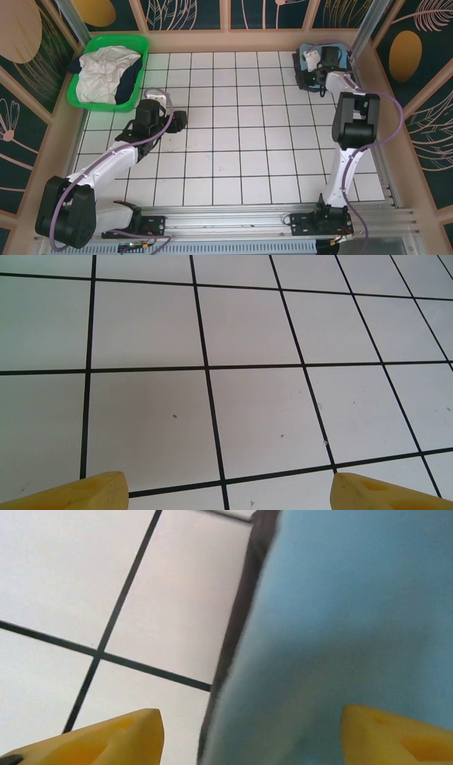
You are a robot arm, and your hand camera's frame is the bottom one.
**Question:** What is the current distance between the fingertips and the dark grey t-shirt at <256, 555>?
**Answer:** About 97 mm.

